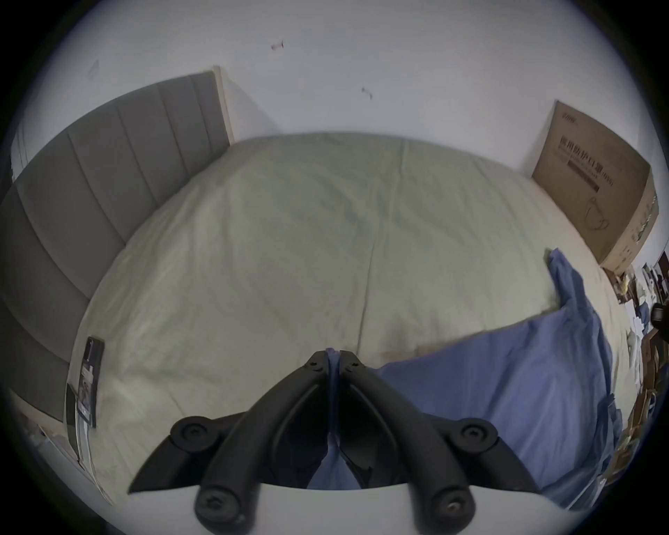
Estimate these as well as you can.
Depth of the surface at 345,128 minus depth of the surface at 228,212?
Answer: approx. 35 cm
between the surface at 504,222 and the surface at 233,133 which is further from camera
Answer: the surface at 233,133
Looking at this photo, is the surface at 390,104 or the surface at 360,321 farther from where the picture was taken?
Answer: the surface at 390,104
Report the depth value at the surface at 421,390.
Answer: approx. 15 cm
Please estimate how far the surface at 345,128 lies from the surface at 504,222.
Answer: approx. 67 cm
Not the pixel distance, the real one: how far is the surface at 228,212 from the surface at 233,133?
Answer: approx. 68 cm
The surface at 390,104 is how far from the surface at 360,321?
Answer: approx. 80 cm
